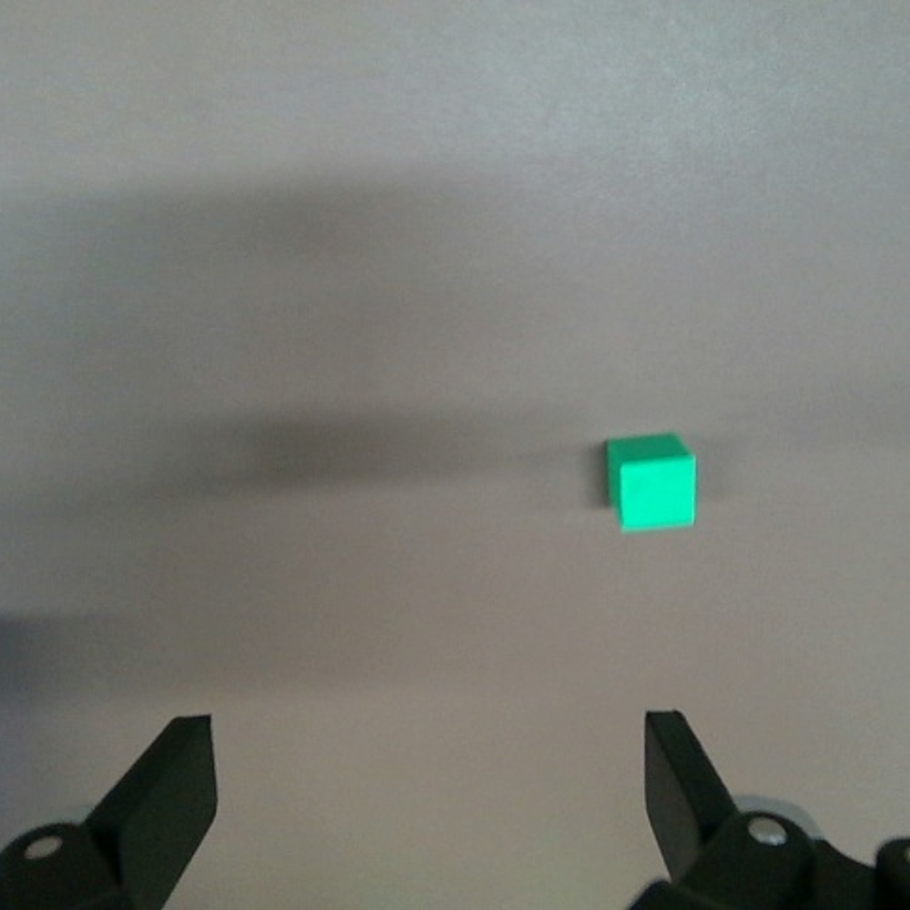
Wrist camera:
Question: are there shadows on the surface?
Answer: Yes, several soft ones.

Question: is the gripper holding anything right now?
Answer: No, it's empty.

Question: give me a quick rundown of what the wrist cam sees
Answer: A small green cube sits on a plain greyish surface, right of center. Two black gripper fingers show at the bottom corners, spread apart. Soft shadows fall across the surface, mostly on the left.

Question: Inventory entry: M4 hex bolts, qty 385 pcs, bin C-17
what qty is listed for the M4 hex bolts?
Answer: The listed quantity is 385 pcs.

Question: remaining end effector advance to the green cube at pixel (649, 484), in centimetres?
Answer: 18.5cm

